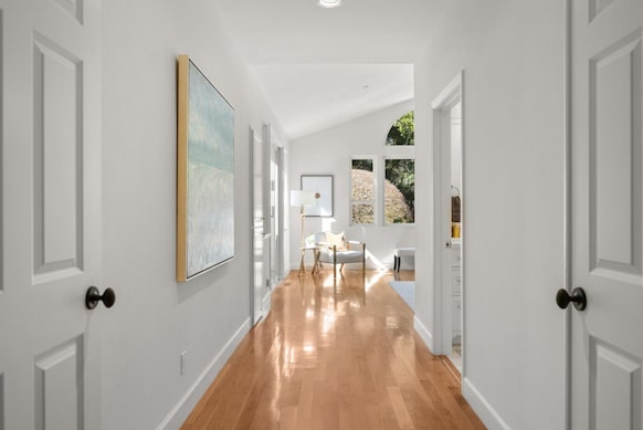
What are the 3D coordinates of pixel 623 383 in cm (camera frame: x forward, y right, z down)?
(114, 81, 45)

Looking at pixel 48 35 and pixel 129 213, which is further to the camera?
pixel 129 213

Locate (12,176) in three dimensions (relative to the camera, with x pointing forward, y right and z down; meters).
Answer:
(0.95, -0.67, -0.08)

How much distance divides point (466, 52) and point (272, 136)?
13.4ft

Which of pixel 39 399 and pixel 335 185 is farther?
pixel 335 185

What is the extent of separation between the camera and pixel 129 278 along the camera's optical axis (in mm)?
1747

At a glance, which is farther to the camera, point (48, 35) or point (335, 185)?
point (335, 185)

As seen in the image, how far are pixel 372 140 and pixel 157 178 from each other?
24.0 feet

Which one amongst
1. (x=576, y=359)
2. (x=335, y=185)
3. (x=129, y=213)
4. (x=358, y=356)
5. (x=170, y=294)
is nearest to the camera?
(x=576, y=359)

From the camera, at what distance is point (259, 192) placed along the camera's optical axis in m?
4.74

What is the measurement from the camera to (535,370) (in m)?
1.74

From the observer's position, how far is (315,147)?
8.99 m

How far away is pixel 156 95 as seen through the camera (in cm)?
203

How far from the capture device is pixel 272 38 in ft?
11.6

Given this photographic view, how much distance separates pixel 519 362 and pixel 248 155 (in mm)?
3061

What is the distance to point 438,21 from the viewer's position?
322 cm

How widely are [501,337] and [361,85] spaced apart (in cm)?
485

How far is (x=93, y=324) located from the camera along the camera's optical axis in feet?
4.18

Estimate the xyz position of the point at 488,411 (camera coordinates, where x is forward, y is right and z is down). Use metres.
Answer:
(2.23, 0.87, 1.03)

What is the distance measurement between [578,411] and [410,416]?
1.17m

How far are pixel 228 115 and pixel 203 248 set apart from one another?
112cm

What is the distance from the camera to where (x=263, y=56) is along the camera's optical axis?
13.1 ft

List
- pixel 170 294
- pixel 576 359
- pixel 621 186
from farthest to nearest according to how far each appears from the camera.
pixel 170 294, pixel 576 359, pixel 621 186
